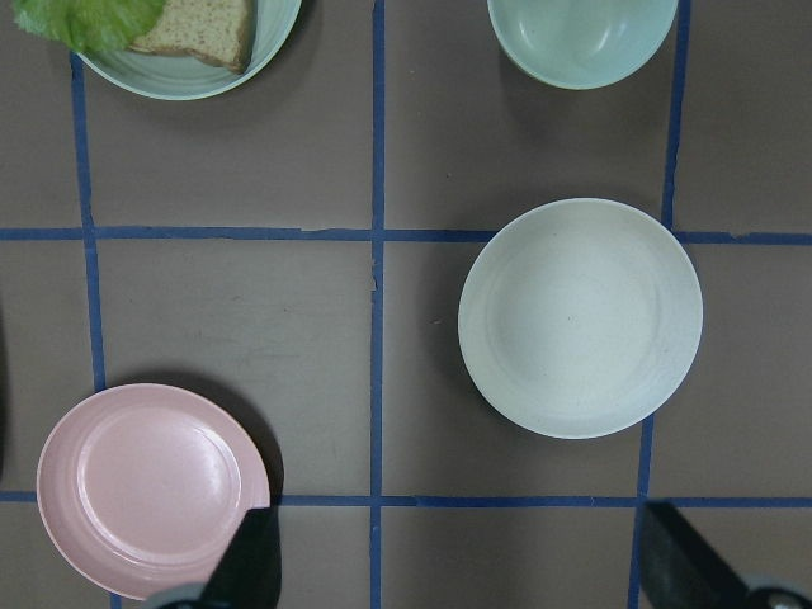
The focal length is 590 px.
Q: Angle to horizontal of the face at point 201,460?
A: Approx. 1 degree.
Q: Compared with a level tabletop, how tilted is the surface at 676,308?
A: Approx. 30 degrees.
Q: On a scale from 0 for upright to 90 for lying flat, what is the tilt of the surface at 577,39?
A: Approx. 84 degrees.
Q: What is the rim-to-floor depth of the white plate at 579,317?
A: Approx. 2.0 cm.
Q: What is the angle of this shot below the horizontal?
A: Approx. 80 degrees.
